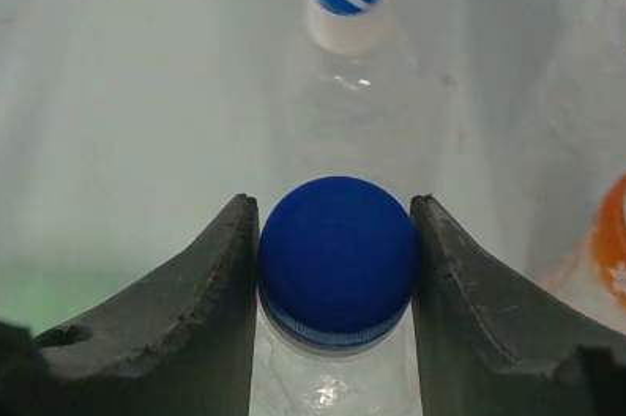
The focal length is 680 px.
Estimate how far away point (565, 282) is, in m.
0.310
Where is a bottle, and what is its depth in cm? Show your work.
Location: (335, 350)
Opposite edges: (260, 307), (405, 308)
Size in the image = √((405 − 260)² + (308 − 307)²) = 145 px
Physical size ≈ 2.6 cm
Depth = focal length × physical size ÷ size in the image = 680 × 2.6 ÷ 145 = 12.2 cm
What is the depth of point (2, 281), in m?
0.409
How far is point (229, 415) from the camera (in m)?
0.102
